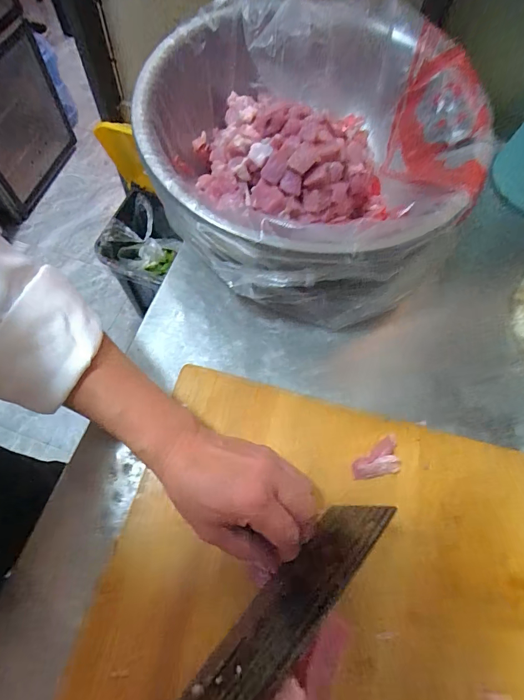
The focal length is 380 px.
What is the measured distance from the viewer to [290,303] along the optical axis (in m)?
0.40

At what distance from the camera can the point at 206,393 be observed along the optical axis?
356 mm

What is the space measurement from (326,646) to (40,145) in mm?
1867

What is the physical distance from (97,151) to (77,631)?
157.0 cm

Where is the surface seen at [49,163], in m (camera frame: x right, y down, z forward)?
(-0.893, -0.784, 1.550)

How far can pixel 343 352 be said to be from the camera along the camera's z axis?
40.2 centimetres

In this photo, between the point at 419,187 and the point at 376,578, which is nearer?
the point at 376,578

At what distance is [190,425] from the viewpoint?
292 mm

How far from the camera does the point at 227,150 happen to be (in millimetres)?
398

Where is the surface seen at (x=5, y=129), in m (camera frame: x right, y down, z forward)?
(-1.010, -0.866, 1.442)

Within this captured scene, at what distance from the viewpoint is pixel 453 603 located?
309mm

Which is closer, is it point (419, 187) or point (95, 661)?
point (95, 661)

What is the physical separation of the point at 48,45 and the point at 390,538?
1753 mm

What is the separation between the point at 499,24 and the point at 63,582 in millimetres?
769

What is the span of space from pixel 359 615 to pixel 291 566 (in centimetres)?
7.0

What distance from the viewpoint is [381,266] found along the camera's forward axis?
0.34 m

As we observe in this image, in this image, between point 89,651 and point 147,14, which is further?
point 147,14

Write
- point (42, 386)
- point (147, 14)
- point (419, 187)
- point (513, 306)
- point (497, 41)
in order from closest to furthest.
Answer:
point (42, 386)
point (419, 187)
point (513, 306)
point (497, 41)
point (147, 14)

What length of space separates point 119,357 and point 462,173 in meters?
0.35

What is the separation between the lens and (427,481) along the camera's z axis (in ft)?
1.11

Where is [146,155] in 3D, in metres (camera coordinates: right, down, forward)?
(-0.102, -0.173, 0.329)

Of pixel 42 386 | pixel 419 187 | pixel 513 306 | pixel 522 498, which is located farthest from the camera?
pixel 513 306

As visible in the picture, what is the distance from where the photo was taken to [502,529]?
329mm
